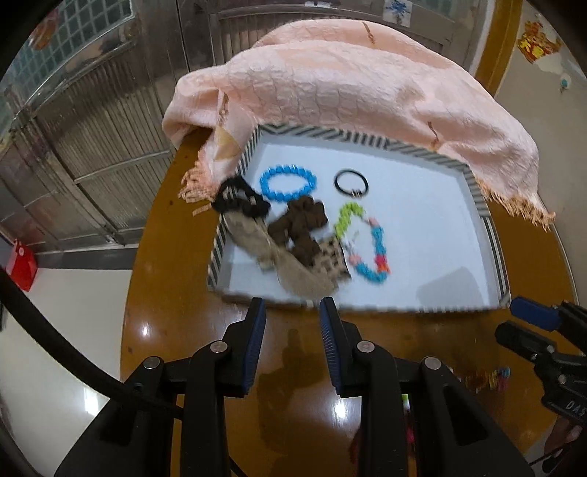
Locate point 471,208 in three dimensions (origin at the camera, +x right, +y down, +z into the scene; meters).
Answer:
(0.264, -0.056, 0.254)

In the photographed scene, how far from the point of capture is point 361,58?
0.285 metres

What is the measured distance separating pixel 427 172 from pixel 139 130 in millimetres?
807

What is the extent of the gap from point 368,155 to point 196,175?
0.244m

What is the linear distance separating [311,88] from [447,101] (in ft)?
0.800

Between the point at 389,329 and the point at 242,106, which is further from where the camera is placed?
the point at 242,106

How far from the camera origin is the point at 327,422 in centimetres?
15.2

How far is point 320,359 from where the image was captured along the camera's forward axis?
0.181m

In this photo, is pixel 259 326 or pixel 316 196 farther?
pixel 316 196

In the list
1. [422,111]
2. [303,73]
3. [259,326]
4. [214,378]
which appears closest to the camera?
[214,378]

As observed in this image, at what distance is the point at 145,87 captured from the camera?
41.7cm

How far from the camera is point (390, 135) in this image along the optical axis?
304 mm

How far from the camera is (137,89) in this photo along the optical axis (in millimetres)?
413

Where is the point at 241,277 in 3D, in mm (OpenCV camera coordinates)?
(-51, 30, 212)

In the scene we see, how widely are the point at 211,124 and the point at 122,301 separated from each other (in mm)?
1209

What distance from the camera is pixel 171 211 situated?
25.4cm

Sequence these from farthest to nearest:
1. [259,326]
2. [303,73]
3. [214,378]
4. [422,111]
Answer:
[422,111], [303,73], [259,326], [214,378]

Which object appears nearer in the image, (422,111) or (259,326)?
(259,326)

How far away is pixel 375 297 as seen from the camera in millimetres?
206

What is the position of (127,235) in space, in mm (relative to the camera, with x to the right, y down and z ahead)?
(-980, -67, 1059)

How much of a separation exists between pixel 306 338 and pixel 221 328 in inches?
3.11

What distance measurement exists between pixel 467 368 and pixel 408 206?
0.696 feet

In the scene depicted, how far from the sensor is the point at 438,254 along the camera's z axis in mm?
228
